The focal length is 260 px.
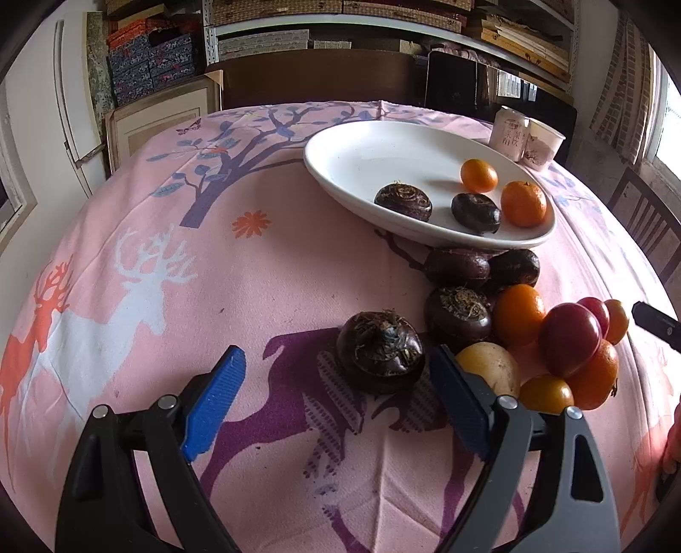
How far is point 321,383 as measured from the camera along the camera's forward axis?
12.3cm

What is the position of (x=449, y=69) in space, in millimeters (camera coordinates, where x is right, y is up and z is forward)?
(1072, 2001, 1714)

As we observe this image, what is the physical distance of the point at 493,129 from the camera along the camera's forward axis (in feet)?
1.092

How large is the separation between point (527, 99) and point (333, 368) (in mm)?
2494

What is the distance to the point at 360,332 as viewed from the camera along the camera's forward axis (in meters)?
0.115

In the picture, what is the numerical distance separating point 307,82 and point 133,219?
3.280 feet

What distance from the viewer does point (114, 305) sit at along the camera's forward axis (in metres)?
0.138

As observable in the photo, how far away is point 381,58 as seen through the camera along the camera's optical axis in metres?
0.784

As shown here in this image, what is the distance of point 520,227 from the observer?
0.633ft

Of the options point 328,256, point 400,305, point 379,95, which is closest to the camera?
point 400,305

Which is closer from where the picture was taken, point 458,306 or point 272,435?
point 272,435

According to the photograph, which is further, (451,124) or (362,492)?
(451,124)

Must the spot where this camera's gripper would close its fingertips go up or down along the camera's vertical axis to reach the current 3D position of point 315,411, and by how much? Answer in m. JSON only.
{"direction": "down", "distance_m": 0.028}

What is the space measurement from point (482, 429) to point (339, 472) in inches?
2.65

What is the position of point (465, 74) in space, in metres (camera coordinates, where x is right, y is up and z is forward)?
(1.190, 1.903, 1.645)

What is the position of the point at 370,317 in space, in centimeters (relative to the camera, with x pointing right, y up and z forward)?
(1.6, -1.7, 12.0)

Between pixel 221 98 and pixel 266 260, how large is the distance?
3.472 feet

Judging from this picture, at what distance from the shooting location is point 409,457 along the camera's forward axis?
9.7 cm

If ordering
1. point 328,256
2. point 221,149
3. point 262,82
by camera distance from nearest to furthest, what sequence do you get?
point 328,256 → point 221,149 → point 262,82

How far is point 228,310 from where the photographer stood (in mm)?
147

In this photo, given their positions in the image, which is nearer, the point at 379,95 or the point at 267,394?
the point at 267,394

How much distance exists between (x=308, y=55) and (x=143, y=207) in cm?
100.7

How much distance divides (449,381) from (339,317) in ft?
0.240

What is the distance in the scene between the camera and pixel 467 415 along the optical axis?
72mm

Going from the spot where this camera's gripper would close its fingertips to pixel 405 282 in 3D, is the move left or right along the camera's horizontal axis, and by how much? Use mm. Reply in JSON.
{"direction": "right", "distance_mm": 44}

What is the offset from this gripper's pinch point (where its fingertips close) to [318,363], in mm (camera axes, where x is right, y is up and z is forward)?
(-9, -8, -1)

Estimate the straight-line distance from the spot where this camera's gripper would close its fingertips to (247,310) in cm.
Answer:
5.8
